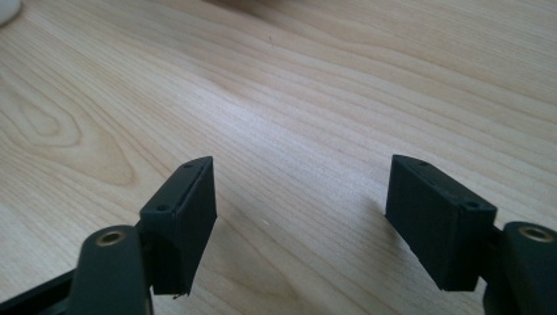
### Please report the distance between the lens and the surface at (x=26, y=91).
around 5.9 in

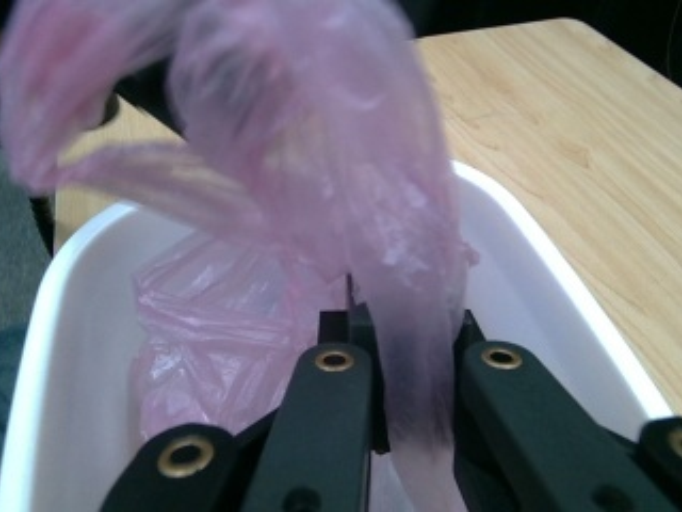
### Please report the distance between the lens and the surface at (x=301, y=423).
around 2.3 in

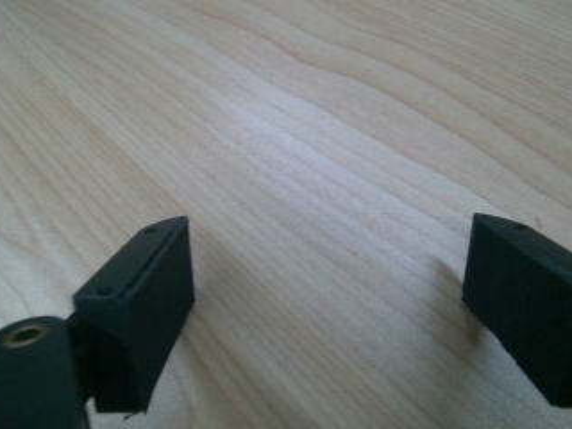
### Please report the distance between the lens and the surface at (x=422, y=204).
around 4.5 in

